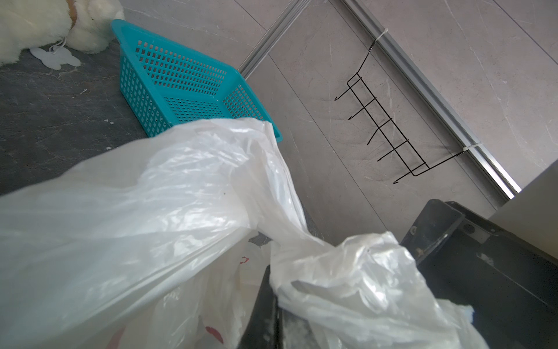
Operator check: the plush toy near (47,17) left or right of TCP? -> Left, I think.
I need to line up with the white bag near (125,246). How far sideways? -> Probably 45 mm to the left.
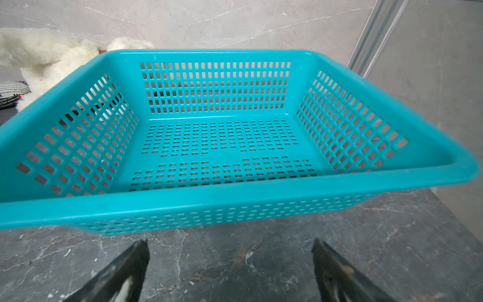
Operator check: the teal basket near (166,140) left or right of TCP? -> Left, I think.
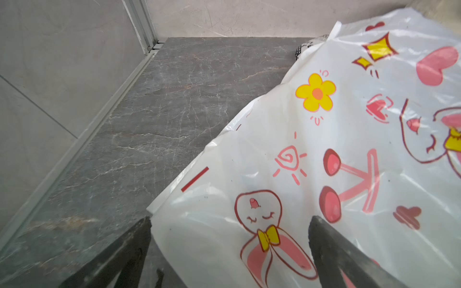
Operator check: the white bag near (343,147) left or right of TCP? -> Right, I think.
